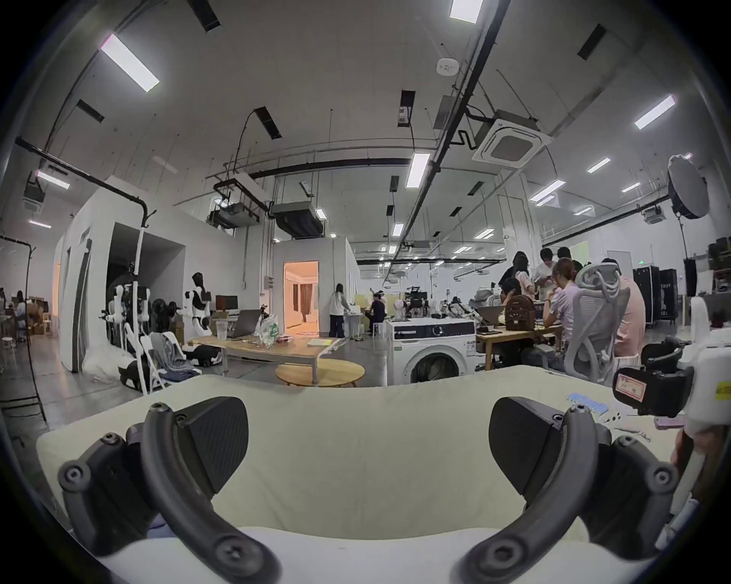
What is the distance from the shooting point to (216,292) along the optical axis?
454.9cm

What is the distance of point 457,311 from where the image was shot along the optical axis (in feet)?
5.46

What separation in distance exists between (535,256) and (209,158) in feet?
32.35

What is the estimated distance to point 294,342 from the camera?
135.6 centimetres

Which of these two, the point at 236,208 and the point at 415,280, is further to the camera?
the point at 415,280

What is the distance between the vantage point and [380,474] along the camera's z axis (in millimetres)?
389

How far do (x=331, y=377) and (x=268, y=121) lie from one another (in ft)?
17.98

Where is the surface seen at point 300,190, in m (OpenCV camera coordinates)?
(-2.289, -3.568, 6.821)

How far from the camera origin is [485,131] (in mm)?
2237

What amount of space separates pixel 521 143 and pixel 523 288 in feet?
7.16

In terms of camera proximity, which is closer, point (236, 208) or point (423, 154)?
point (423, 154)

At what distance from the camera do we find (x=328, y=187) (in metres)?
6.84

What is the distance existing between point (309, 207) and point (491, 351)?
4863mm

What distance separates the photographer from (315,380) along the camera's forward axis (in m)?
1.31

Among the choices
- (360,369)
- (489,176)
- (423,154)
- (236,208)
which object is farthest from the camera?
(489,176)

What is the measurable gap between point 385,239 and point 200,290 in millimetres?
6871

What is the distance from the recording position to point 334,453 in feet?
1.56

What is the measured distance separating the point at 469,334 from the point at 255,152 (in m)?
6.50

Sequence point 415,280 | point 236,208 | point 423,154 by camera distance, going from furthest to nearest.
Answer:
point 415,280 → point 236,208 → point 423,154

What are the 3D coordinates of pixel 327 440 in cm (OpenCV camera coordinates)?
(-11.2, 43.8, 54.1)

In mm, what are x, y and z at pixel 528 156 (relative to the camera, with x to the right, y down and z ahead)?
(2620, -2199, 2392)

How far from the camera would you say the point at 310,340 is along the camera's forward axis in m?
1.44

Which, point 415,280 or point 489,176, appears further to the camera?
point 415,280
